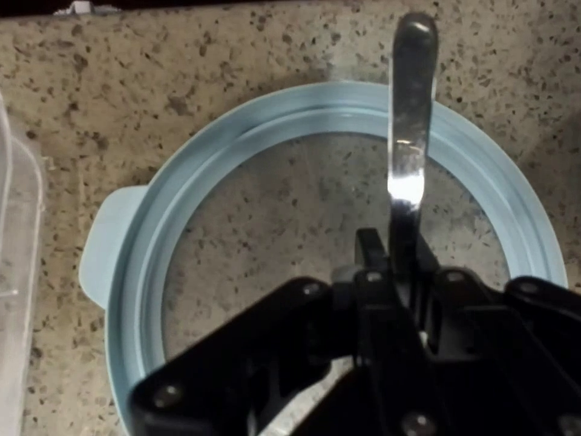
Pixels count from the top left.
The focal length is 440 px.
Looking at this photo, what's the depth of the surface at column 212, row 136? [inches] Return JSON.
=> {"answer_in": 7.0}
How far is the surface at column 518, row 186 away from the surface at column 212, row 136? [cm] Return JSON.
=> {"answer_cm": 13.0}
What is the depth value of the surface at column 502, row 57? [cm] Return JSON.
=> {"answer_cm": 20.7}
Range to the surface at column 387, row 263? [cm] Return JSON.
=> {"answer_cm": 13.9}
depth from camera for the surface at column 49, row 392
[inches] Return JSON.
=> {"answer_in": 6.8}
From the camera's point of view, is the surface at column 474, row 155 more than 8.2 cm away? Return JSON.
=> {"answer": true}
